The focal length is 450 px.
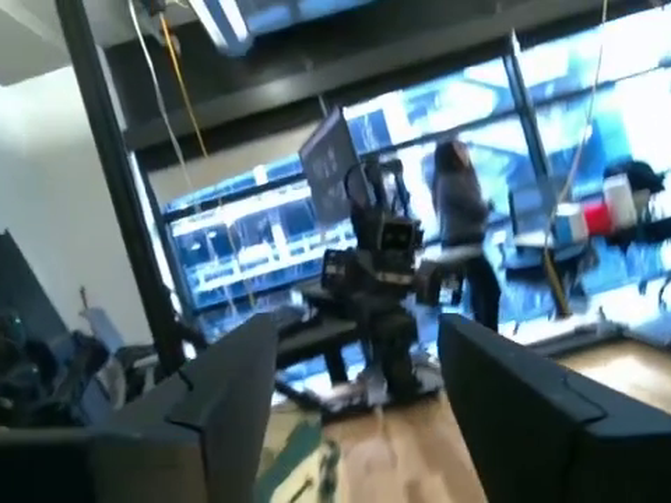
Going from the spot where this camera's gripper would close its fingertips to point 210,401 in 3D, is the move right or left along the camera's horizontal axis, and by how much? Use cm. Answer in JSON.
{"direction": "left", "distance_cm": 2.5}

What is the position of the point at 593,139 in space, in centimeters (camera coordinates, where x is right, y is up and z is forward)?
(200.8, 87.8, 357.8)

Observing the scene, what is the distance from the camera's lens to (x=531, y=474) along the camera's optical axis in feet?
0.23

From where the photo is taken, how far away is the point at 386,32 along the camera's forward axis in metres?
3.16

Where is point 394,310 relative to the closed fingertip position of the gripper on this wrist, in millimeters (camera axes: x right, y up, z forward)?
(89, -79, 636)

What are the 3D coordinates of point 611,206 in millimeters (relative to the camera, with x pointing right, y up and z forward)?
(1327, 219, 2212)

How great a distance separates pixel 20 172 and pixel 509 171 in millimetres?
3407

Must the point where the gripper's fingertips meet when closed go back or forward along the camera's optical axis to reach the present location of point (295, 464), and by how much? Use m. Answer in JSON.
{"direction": "forward", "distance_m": 0.246}

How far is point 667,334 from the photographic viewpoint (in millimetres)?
665

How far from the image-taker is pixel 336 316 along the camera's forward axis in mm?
1263

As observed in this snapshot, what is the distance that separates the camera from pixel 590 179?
3.61 metres

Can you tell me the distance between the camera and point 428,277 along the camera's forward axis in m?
0.57

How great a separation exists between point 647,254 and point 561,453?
12.313 feet

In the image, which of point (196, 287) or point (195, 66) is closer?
point (195, 66)

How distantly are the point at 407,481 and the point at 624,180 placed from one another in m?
2.22

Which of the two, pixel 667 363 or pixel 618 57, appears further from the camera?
pixel 618 57

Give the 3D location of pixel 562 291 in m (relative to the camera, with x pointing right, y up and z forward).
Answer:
(1.271, -0.224, 2.574)

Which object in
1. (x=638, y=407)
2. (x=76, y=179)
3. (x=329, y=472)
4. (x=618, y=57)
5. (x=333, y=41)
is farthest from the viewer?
(x=618, y=57)

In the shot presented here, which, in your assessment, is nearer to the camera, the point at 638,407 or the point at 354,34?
the point at 638,407

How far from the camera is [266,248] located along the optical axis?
11.078 ft

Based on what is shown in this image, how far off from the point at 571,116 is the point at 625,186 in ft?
5.29

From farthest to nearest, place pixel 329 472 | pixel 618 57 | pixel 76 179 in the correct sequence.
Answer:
pixel 618 57, pixel 76 179, pixel 329 472

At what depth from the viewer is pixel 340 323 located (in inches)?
48.03

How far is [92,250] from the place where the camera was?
2825 millimetres

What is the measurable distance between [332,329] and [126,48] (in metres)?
2.35

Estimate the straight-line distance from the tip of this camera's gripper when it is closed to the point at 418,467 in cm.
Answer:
50.9

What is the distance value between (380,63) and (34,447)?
3432 mm
